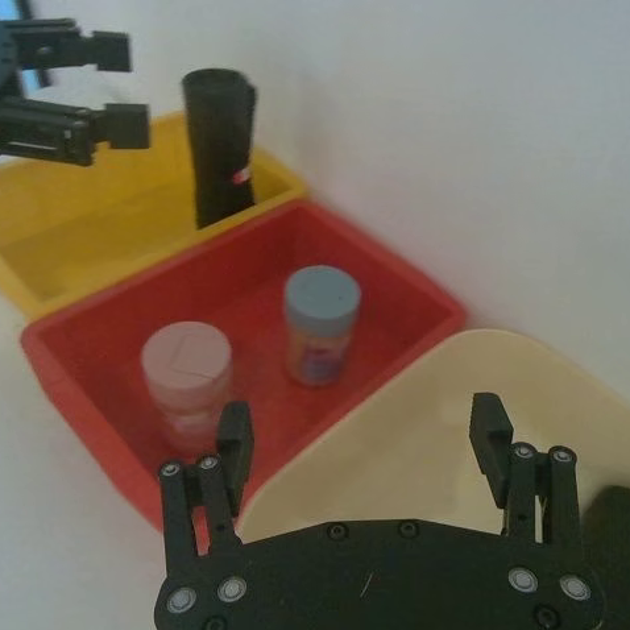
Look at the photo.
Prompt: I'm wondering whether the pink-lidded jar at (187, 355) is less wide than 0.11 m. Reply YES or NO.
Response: YES.

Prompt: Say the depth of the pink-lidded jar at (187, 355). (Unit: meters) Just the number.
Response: 0.293

